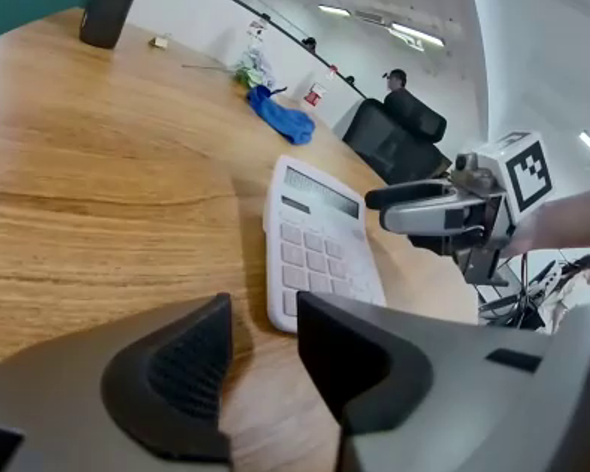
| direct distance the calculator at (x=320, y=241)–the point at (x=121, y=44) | 493 mm. |
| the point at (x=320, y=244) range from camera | 181 mm. |
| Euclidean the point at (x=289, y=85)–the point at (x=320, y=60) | 181 mm. |
